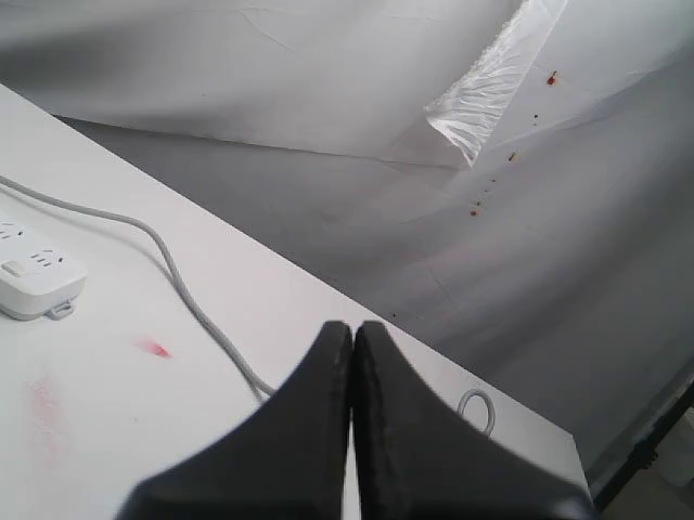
the power strip at pixel x=41, y=278 horizontal side vs hand ... left
the power strip at pixel x=41, y=278 approach depth from fingertips ... 0.28 metres
